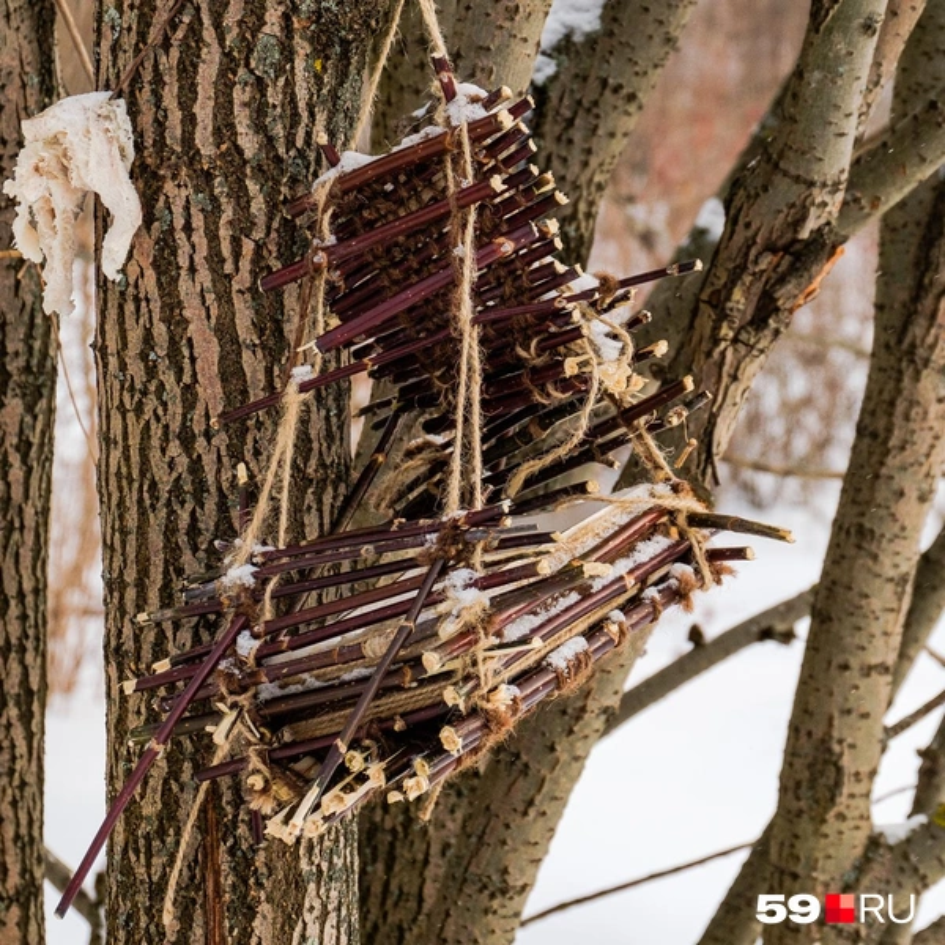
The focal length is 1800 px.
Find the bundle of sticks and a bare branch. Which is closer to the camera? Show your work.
Bundle of sticks: at (432, 572), depth ≈ 80.0 cm
Bare branch: at (632, 882), depth ≈ 124.6 cm
Comparison: 80.0 < 124.6
Answer: bundle of sticks
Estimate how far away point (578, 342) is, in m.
0.86
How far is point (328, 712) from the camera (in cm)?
82.4
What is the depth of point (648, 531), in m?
0.86
